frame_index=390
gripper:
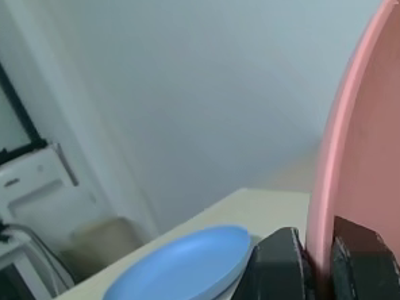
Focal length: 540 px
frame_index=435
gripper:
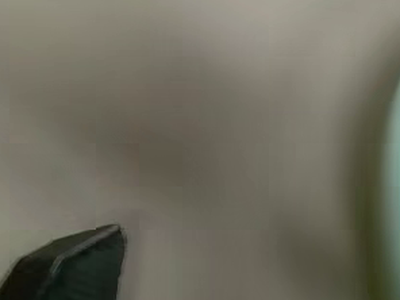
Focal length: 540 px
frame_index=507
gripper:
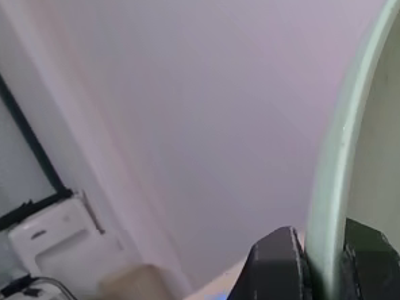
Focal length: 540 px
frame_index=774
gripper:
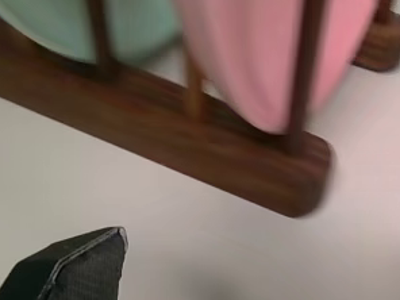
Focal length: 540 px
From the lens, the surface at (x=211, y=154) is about 182 mm away.
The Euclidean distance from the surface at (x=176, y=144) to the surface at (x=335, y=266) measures 69 mm.
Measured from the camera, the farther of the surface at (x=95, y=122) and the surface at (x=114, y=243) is the surface at (x=95, y=122).
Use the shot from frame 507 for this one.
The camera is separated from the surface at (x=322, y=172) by 82 mm.
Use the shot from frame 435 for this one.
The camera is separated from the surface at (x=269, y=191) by 129 mm.
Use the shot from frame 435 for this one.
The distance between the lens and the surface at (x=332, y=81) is 150 mm.
